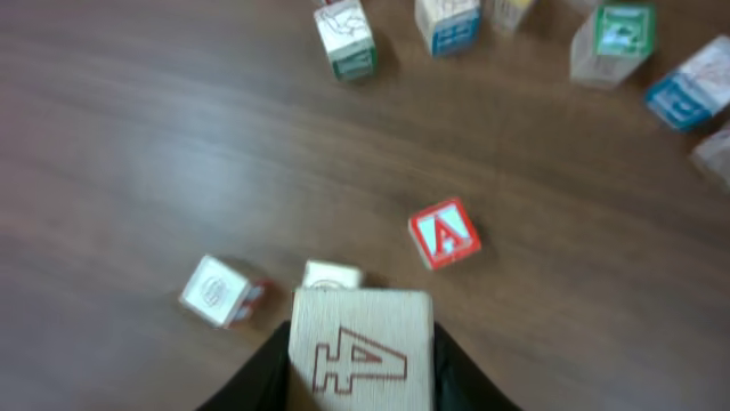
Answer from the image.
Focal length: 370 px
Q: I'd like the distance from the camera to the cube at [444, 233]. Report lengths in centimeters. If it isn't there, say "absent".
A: 19.8
